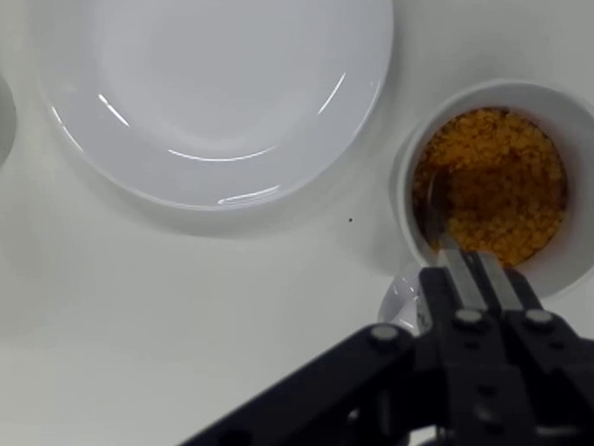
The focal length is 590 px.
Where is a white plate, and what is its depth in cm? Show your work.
Location: (211, 19)
Opposite edges: (37, 57), (389, 57)
Apparent size = 389 − 37 = 352 px
Actual size ≈ 18.5 cm
Depth = focal length × actual size ÷ apparent size = 590 × 18.5 ÷ 352 = 31.0 cm
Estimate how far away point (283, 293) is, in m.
0.330
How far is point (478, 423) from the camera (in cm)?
8.4
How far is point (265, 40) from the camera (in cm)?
31.8
